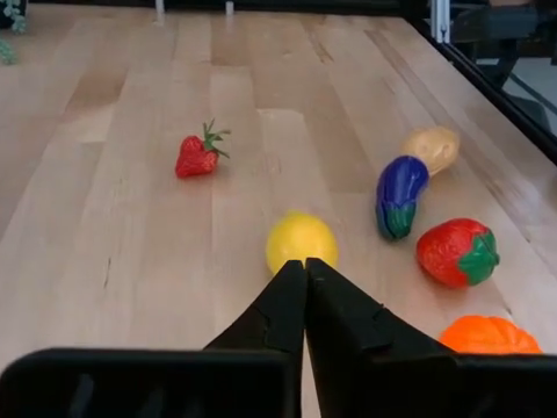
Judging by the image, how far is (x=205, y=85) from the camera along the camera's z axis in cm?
41.5

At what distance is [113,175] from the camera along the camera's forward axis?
0.294m

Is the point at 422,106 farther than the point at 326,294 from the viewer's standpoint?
Yes

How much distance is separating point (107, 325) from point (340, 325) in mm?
177

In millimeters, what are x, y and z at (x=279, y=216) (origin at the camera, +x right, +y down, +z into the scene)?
(0, 6, 281)

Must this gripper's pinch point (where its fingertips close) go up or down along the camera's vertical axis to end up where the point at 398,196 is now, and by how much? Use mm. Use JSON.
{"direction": "up", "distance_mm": 29}

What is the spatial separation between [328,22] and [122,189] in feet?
1.522

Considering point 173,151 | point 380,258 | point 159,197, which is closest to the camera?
point 380,258

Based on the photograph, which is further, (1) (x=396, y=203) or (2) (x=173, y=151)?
(2) (x=173, y=151)

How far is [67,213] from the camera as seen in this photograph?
26.1cm

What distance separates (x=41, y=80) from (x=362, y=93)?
35.3cm

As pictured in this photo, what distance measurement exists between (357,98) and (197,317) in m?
0.315

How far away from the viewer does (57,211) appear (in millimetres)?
260

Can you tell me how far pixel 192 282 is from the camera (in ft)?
0.754

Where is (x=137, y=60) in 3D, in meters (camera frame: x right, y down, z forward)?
(-0.169, -0.178, 0.444)

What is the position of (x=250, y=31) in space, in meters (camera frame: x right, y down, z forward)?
(-0.041, -0.255, 0.540)

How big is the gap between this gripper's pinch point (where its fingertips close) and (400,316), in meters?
0.144

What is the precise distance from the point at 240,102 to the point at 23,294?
26.8 centimetres

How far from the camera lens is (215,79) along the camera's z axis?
0.426 meters

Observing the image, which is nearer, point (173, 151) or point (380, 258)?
point (380, 258)

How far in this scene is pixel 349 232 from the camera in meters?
0.276

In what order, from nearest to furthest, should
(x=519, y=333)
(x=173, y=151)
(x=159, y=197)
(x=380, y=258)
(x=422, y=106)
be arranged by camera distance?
(x=519, y=333) → (x=380, y=258) → (x=159, y=197) → (x=173, y=151) → (x=422, y=106)

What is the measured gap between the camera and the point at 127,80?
1.335 ft

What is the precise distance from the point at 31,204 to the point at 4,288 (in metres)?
0.072

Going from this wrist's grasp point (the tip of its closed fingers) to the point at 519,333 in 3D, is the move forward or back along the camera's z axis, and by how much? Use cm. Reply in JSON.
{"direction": "forward", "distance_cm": 8.0}

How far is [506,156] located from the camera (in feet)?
1.216

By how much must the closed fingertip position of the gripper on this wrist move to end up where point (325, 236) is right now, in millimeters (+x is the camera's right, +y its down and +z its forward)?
(21, -4, 110)
